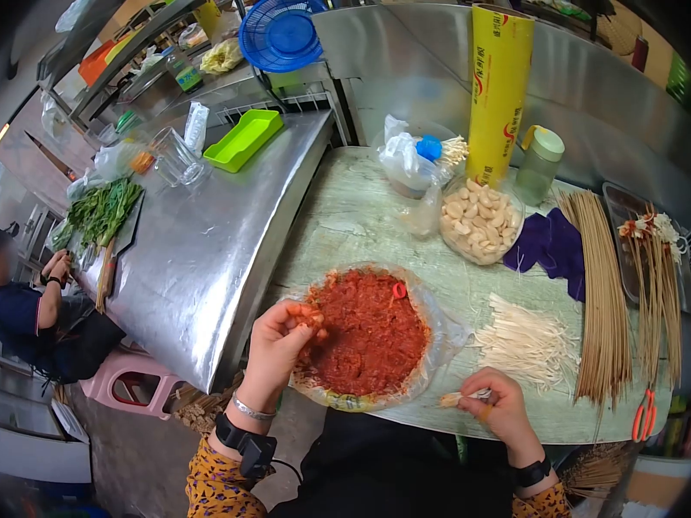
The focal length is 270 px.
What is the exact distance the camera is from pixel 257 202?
0.44 meters

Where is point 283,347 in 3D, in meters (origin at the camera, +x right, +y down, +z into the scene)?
(-0.069, 0.098, 0.279)

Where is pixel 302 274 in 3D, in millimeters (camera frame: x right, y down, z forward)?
(-80, 29, 486)

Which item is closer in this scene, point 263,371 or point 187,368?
point 263,371

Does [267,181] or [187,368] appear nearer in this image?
[187,368]

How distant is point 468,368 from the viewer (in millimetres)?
354

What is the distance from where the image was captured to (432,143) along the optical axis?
41.3cm

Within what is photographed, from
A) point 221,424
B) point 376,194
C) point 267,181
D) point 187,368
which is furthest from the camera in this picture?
point 376,194

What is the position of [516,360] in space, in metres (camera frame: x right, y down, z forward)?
(0.266, 0.152, 0.326)

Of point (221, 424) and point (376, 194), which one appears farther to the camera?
point (376, 194)

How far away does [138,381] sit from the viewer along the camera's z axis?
102.8 centimetres

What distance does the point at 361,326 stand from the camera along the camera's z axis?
37.4 cm

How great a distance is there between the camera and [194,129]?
0.54 metres

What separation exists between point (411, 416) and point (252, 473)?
0.24 m

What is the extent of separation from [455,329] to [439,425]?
15.4cm

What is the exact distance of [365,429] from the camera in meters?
0.40

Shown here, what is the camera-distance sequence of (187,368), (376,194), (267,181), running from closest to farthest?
(187,368), (267,181), (376,194)

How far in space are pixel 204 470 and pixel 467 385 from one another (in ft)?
1.21

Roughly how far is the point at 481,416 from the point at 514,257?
0.924 ft

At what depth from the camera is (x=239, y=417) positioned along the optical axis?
25.3 cm

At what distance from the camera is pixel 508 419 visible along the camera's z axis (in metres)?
0.25

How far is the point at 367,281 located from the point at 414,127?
35.1 centimetres

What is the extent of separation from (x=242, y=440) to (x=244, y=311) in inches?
7.40
